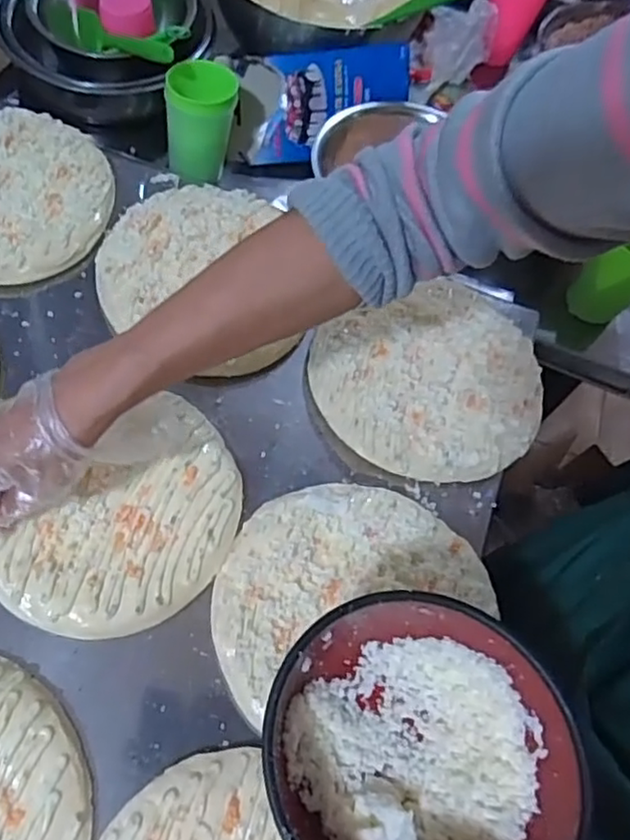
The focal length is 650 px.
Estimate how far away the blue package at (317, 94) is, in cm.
76.1
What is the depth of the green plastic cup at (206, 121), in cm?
72.8
